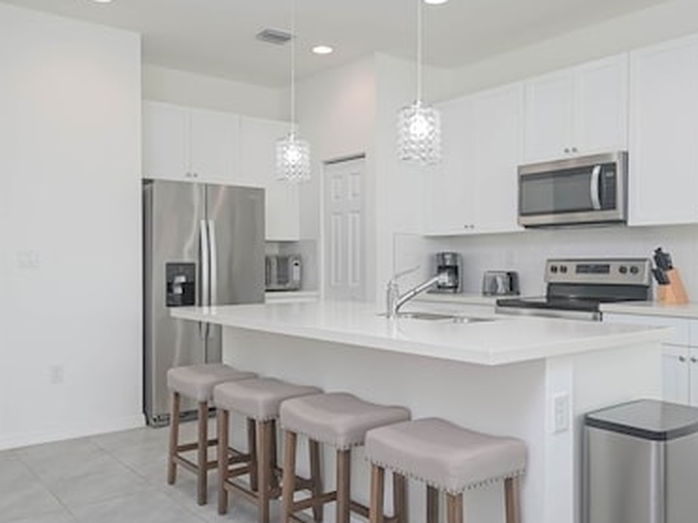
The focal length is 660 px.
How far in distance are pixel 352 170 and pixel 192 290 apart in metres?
1.61

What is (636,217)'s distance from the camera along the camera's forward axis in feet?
13.0

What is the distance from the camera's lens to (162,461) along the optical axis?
3.85m

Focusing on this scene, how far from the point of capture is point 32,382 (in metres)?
4.22

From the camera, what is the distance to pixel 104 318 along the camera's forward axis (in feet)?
14.8

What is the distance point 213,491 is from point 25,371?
1.64 meters

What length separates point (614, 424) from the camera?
2.04m

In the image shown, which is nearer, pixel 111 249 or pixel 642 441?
pixel 642 441

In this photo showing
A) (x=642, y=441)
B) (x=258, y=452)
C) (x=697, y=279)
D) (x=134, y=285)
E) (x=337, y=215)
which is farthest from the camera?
(x=337, y=215)

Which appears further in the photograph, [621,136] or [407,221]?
[407,221]

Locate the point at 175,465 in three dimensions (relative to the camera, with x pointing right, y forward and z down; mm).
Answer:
(-903, 3488, 1066)

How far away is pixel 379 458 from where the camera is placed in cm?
213

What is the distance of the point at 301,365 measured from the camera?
10.5 feet

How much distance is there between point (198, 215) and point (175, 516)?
2.41 metres

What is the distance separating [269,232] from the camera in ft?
19.0

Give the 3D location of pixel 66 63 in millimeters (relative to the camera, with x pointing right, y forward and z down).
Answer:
(-1850, 4386, -1302)

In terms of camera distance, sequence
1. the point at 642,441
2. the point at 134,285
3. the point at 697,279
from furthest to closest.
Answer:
the point at 134,285
the point at 697,279
the point at 642,441

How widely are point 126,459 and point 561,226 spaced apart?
309cm

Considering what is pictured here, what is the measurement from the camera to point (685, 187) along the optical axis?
3.72 m

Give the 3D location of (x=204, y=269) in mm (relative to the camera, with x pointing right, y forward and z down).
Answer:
(-1065, 4912, 63)

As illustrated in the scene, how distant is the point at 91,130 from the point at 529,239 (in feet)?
10.5

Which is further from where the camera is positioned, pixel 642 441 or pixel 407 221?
pixel 407 221

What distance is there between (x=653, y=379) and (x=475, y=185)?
2.73 meters
